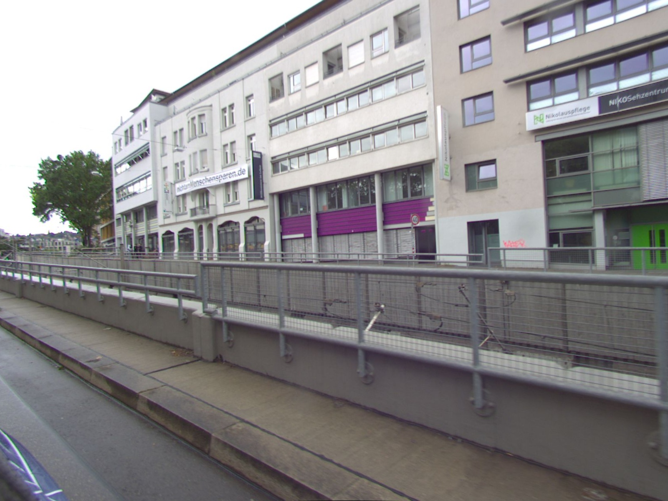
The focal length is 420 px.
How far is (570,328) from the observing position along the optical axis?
31.1 feet

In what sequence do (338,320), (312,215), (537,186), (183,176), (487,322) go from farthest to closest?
(183,176) → (312,215) → (537,186) → (338,320) → (487,322)

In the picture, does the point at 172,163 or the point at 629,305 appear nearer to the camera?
the point at 629,305

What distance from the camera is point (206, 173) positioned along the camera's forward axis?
41026 millimetres

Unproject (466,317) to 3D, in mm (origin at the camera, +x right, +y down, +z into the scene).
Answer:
(3609, 1778, 11237)

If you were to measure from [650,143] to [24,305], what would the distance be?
77.5ft

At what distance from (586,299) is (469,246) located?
49.0ft

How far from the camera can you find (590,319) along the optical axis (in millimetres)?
9137

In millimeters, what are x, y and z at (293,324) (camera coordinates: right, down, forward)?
(-1575, 2812, 16477)

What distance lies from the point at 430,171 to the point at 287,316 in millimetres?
14713

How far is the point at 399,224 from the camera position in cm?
2740

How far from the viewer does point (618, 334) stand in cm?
877

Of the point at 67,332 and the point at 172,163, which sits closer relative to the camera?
the point at 67,332

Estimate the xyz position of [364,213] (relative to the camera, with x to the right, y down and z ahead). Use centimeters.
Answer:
(219, -256, 2940)

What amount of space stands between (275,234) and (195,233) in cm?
1200

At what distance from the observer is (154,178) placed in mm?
49388

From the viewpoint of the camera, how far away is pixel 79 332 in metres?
7.11

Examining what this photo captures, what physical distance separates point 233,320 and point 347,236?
13.9 meters

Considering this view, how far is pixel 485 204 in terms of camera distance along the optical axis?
892 inches

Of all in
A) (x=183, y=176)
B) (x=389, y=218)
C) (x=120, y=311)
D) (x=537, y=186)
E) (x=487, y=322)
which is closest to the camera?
(x=120, y=311)

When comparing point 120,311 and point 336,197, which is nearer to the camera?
point 120,311

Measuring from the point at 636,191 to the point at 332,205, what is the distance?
24.6 m

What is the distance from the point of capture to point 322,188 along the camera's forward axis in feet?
108
